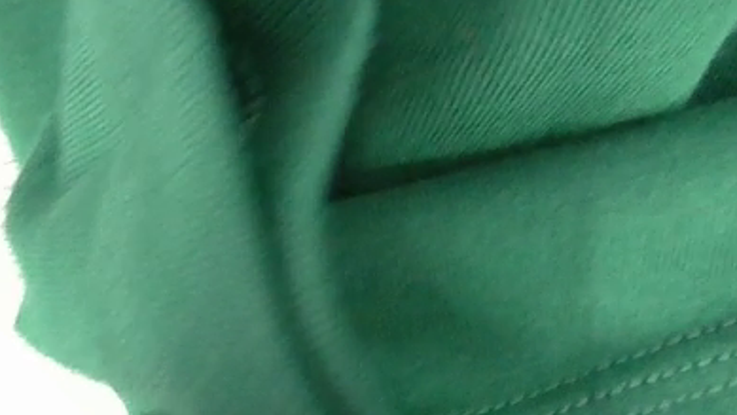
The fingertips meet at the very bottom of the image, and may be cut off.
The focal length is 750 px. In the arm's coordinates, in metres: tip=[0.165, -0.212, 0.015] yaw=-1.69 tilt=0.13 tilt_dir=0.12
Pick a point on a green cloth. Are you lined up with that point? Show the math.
Green cloth: pixel (449, 175)
Going straight down, the gripper lands at: (270, 376)
Offset right in the picture ≈ 0.021 m
Offset up in the picture ≈ 0.070 m
Picture right, in the arm's axes = (cos(yaw), sin(yaw)) = (cos(-1.69), sin(-1.69)) = (-0.119, -0.993)
Picture up, in the arm's axes = (-sin(yaw), cos(yaw)) = (0.993, -0.119)
Move = offset right * picture right + offset up * picture up = 0.021 * (-0.119, -0.993) + 0.070 * (0.993, -0.119) = (0.067, -0.029) m
Goal = tip + move = (0.165, -0.212) + (0.067, -0.029) = (0.232, -0.241) m
Length of the move = sqrt(0.067^2 + (-0.029)^2) = 0.073 m
Lined up (within 0.02 m)? 0.073 >= 0.02, so no
